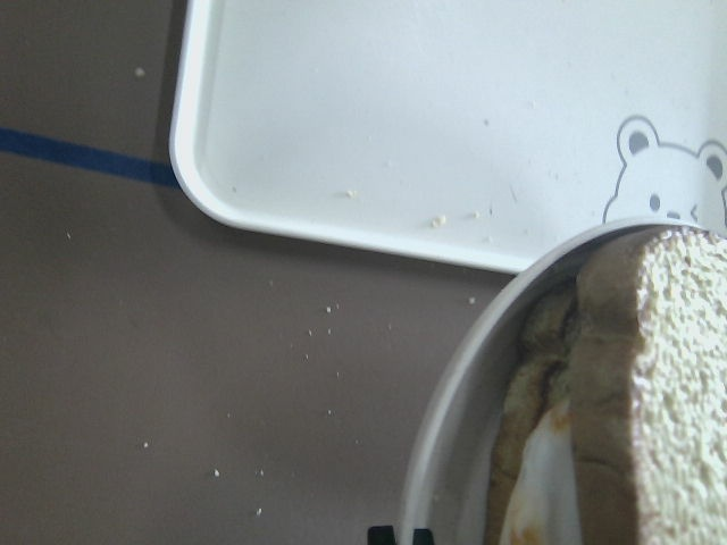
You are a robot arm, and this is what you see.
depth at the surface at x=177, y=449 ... 24.1 cm
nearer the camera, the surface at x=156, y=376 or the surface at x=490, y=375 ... the surface at x=490, y=375
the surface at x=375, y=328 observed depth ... 27.5 cm
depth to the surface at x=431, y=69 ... 28.6 cm
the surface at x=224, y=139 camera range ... 24.8 cm
